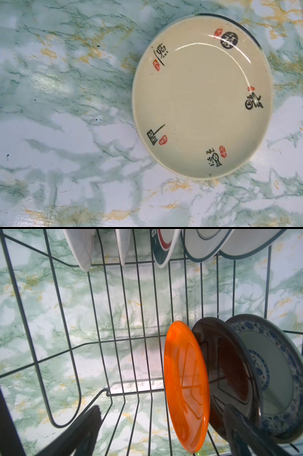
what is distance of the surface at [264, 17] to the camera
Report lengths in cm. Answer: 27.1
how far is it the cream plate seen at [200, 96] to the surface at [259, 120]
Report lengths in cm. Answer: 7.3
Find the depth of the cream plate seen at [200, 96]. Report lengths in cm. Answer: 26.0
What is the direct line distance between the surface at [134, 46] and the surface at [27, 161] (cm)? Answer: 14.3
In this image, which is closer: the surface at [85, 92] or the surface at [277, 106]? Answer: surface at [85, 92]
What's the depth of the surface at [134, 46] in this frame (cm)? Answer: 25.0
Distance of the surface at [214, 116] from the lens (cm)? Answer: 26.6
